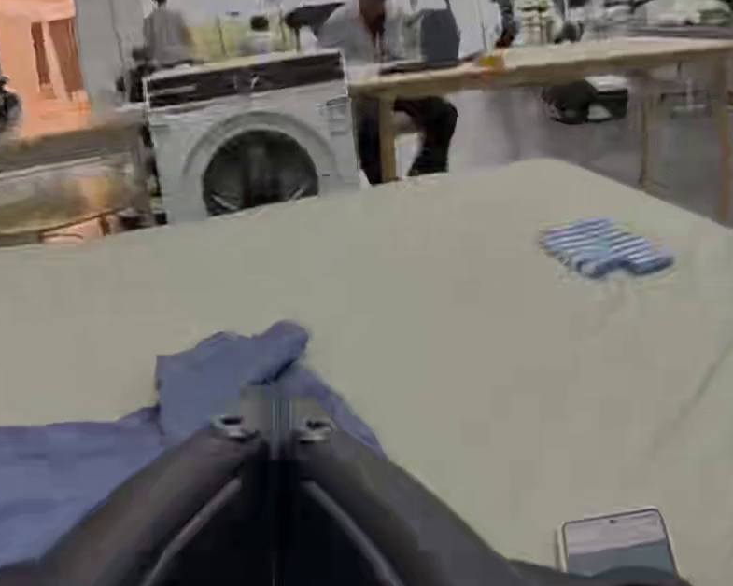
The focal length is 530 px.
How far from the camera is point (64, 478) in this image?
399 millimetres

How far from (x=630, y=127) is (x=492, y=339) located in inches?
153.30

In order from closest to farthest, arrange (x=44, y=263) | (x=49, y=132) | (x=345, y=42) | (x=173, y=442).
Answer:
(x=173, y=442) < (x=44, y=263) < (x=49, y=132) < (x=345, y=42)

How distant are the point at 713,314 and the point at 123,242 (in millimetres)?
957

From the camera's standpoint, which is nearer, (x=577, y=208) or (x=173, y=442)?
(x=173, y=442)

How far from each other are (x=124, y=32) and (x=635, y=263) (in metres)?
6.400

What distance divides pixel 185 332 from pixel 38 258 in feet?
1.550

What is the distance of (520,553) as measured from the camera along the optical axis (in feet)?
1.118

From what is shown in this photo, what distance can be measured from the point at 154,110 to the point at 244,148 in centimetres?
29.0

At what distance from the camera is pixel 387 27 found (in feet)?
8.457

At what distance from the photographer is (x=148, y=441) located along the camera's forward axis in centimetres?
44.7

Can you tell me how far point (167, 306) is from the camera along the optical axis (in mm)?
691

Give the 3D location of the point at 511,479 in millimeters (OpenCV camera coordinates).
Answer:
(115, 149, 403)

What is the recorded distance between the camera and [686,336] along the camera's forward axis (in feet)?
1.706

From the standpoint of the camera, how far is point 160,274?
0.788 meters

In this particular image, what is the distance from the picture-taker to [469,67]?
1.602 m

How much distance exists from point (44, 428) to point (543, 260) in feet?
2.095

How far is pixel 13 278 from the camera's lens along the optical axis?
31.24 inches

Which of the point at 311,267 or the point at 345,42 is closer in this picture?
the point at 311,267

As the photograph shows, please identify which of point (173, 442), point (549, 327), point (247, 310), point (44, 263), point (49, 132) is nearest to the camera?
point (173, 442)

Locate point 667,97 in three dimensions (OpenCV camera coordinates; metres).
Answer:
(3.048, -1.705, 4.533)

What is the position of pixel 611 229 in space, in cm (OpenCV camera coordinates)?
(37.1, -7.9, 75.8)

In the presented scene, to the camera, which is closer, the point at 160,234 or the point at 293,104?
the point at 160,234
